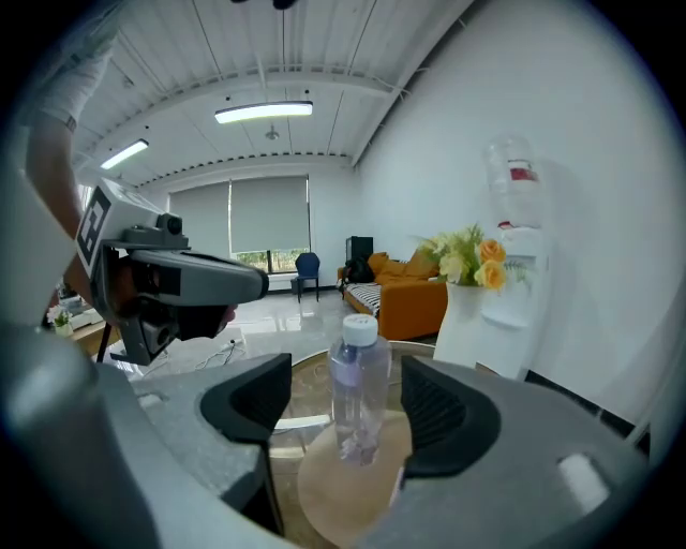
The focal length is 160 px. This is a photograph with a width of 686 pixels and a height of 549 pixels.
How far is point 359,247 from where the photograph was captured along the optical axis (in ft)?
9.329

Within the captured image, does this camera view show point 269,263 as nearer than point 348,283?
No

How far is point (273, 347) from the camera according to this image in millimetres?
1310

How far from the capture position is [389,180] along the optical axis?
208.9cm

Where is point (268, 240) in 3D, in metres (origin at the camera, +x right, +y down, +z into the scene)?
(-1.581, -0.712, 3.201)

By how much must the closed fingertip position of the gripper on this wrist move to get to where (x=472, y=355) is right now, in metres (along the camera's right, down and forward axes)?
(0.258, 0.105, 0.140)

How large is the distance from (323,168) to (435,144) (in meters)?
2.641

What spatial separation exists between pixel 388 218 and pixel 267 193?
2613 mm

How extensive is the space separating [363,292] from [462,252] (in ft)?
4.471

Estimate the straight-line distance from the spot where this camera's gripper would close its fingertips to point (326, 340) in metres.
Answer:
1.485

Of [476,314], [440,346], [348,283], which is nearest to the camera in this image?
[476,314]

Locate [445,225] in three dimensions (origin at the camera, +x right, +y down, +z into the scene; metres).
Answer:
(0.891, -0.425, 1.244)

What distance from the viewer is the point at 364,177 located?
115.59 inches

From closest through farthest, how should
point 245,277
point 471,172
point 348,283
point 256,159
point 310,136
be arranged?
point 245,277
point 471,172
point 348,283
point 310,136
point 256,159

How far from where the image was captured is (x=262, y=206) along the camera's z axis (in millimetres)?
3089

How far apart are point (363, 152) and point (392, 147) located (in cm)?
124.3

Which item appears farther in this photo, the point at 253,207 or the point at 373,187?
the point at 253,207

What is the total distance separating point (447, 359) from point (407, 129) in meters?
2.330

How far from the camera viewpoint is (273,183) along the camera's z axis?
3.090 metres

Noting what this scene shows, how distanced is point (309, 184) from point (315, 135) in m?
1.009

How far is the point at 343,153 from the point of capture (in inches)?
119.73

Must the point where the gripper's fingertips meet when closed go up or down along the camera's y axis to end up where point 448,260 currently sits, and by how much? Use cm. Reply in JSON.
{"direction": "up", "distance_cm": 7.8}

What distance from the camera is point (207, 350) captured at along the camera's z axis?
43.49 inches

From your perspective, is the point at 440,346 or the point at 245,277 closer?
the point at 245,277

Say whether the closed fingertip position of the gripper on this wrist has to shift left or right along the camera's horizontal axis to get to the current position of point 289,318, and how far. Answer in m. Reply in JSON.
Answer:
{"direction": "left", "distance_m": 0.672}

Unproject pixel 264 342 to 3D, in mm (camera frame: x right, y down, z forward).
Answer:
(-755, 652, 1388)

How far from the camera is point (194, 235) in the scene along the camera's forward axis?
2.811 meters
